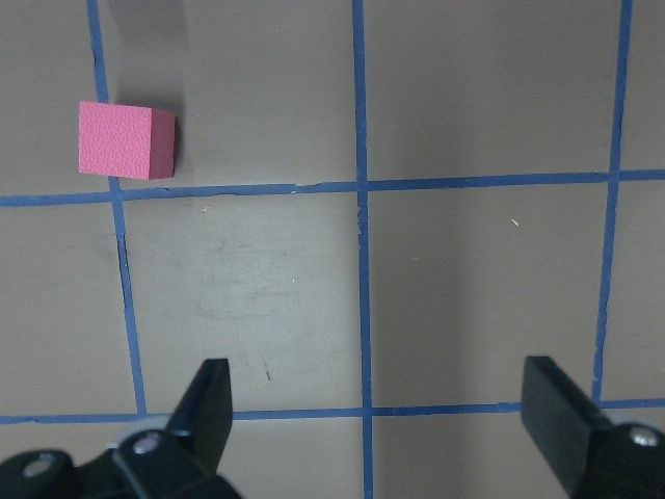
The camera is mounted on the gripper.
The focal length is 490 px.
From the camera's viewpoint, is the spot at x=153, y=318 closer in than the pinkish-red block @ x=125, y=141? Answer yes or no.
no
Now find how far the spot at x=280, y=446 is from the pinkish-red block @ x=125, y=141. [centimetres] No need to be exact.
35
Quick sanity check: the spot at x=270, y=383 more than 30 centimeters out from the camera? Answer yes or no.
yes
Please compute the straight-line distance between the spot at x=153, y=318 and the spot at x=270, y=383. [centimetres] No need to be exact.
14
Please determine how far apart the spot at x=515, y=241 and the spot at x=410, y=179 are. [centimetres] No need to be exact.
12
Range to the spot at x=121, y=410? [centimetres] No need to be exact.
52
How far is the spot at x=121, y=410 to the spot at x=55, y=414? [centimetres] No need to be exact.
7
What is the depth value of the spot at x=280, y=446? [centimetres] No need to be exact.
52
